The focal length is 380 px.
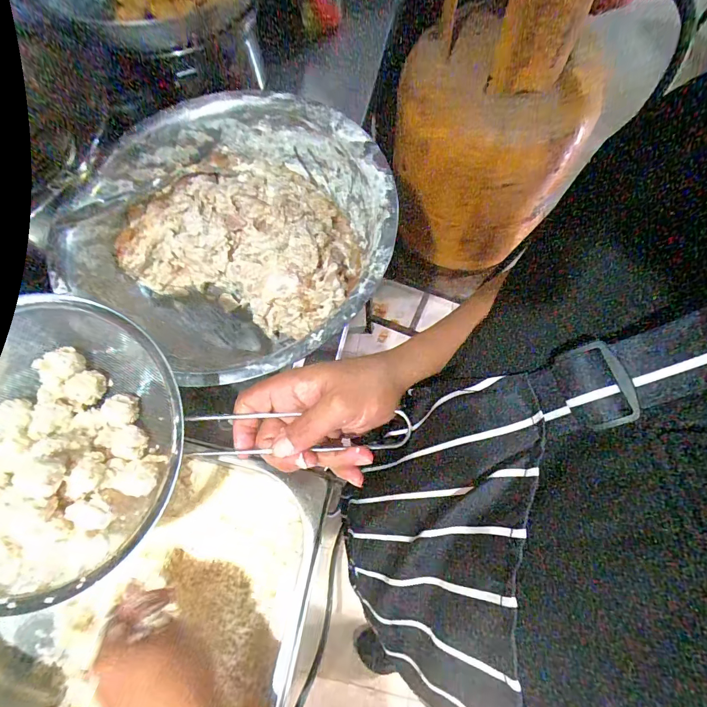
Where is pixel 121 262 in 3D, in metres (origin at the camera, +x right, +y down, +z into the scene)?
(-0.275, -0.108, 0.452)

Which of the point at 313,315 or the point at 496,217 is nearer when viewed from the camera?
the point at 313,315

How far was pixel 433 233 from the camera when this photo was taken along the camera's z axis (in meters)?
0.686

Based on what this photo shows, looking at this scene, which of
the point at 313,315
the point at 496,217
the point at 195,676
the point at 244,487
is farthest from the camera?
the point at 496,217

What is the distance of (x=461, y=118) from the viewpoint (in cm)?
44.4

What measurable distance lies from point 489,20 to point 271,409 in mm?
335

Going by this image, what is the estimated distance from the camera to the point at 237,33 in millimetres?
527

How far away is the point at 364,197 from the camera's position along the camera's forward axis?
43.6cm

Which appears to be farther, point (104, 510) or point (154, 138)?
point (154, 138)

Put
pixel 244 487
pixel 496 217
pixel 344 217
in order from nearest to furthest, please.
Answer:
pixel 244 487, pixel 344 217, pixel 496 217

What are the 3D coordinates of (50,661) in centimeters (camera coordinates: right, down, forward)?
(-28.5, 29.0, 35.9)

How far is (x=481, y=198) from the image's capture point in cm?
59.2

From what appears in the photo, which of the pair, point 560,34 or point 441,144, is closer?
point 560,34

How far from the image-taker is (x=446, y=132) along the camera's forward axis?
46.9 centimetres

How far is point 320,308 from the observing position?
1.360 ft

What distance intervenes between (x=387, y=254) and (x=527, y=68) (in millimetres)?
263

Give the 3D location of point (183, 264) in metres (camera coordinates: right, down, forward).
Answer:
(-0.213, -0.111, 0.478)

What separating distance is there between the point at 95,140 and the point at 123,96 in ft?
0.189

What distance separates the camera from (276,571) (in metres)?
0.325

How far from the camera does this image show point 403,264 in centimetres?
79.3

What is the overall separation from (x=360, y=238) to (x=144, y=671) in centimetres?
43.4

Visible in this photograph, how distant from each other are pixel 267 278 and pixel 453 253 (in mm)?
428

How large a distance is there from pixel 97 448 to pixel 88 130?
0.347 m
